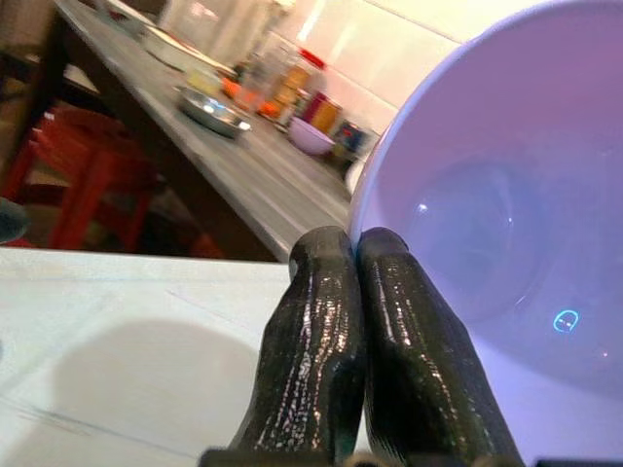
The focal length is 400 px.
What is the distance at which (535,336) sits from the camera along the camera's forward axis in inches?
5.97

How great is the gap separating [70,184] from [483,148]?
107.0 cm

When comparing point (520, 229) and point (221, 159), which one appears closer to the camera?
point (520, 229)

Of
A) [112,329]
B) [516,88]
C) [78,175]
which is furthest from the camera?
[78,175]

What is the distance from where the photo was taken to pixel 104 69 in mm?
778

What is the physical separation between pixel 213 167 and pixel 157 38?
677 mm

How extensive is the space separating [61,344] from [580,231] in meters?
0.228

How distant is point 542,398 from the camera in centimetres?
14.6

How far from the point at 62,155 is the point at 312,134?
0.627 metres

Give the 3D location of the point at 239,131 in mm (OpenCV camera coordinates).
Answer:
(-139, -184, 761)

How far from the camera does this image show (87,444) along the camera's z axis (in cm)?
15.5

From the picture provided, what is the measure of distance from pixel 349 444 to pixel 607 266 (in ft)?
0.445

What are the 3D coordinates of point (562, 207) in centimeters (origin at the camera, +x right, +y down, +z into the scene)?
(9.3, -0.7, 14.6)

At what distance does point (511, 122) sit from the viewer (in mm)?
130

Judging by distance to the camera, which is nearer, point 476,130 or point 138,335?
point 476,130

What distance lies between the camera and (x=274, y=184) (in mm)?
653

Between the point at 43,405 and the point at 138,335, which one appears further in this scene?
the point at 138,335

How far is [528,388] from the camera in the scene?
5.78 inches

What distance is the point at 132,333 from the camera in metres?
0.216

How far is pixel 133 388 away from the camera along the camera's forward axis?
0.187 m

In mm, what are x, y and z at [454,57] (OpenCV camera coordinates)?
(31, -37, 87)

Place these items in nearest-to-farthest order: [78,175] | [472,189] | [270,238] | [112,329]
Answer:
[472,189] < [112,329] < [270,238] < [78,175]

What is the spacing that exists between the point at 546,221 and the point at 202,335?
0.653ft
